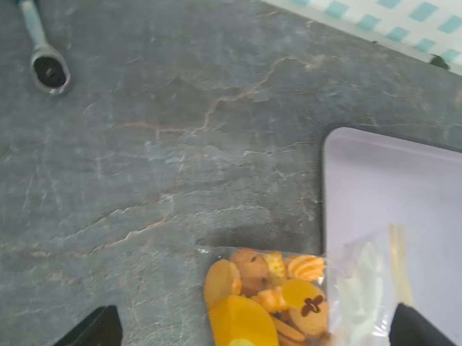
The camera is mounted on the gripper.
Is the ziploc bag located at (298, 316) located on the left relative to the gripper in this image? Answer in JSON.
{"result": false}
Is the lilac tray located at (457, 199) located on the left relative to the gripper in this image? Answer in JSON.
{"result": false}
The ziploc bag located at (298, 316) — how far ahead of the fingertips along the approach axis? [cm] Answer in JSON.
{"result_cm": 8.8}
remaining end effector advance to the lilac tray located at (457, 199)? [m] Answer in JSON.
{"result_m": 0.279}
